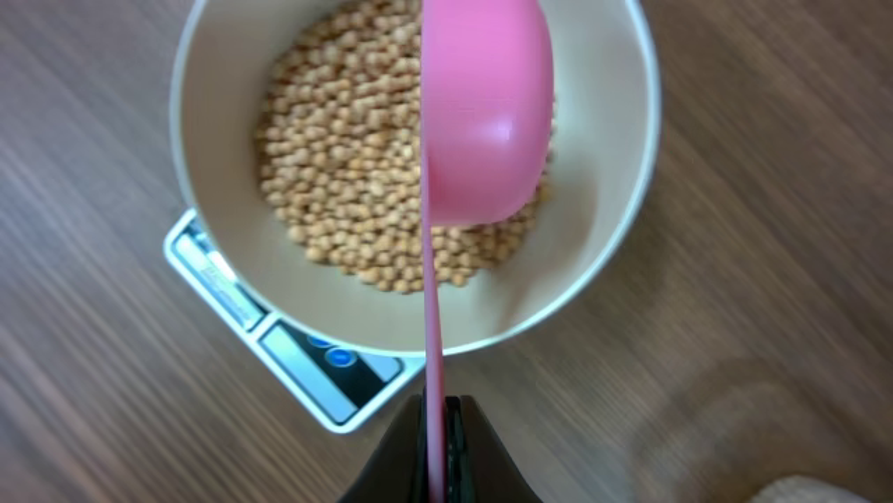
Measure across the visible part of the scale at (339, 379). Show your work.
True size ~ 14.7 cm
Edges: (167, 260), (386, 400)
Size in the image = sqrt((386 - 167)**2 + (400 - 260)**2) = 260 px
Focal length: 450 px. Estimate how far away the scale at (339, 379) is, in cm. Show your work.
Depth = focal length * true size / size in the image = 450 * 14.7 / 260 = 25.4 cm
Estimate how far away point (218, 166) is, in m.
0.17
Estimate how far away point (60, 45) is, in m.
0.27
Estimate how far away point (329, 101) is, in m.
0.20
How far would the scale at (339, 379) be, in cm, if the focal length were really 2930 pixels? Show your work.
Depth = focal length * true size / size in the image = 2930 * 14.7 / 260 = 165.7 cm
